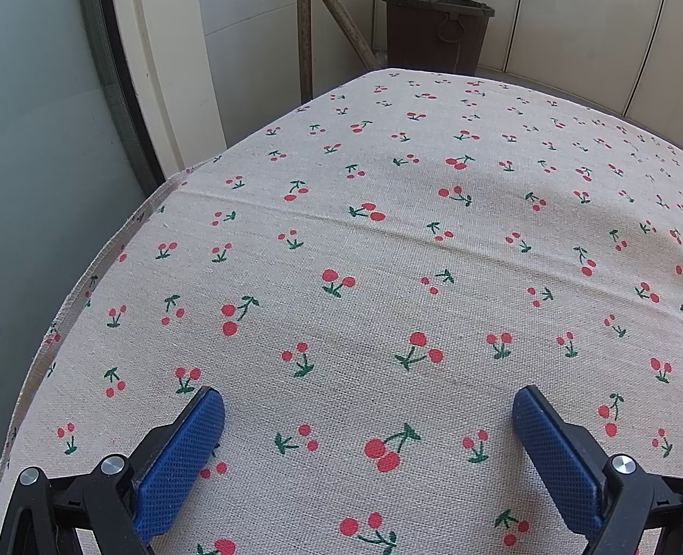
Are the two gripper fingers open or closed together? Open
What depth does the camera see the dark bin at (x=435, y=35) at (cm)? 61 centimetres.
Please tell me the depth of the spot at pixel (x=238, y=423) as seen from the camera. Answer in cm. 11 centimetres.
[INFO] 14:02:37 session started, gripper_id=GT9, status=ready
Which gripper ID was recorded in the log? GT9
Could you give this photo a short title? Gripper over a patterned cloth
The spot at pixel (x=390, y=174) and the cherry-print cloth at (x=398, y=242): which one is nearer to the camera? The cherry-print cloth at (x=398, y=242).
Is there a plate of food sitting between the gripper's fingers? No, there is no plate of food between the fingers.
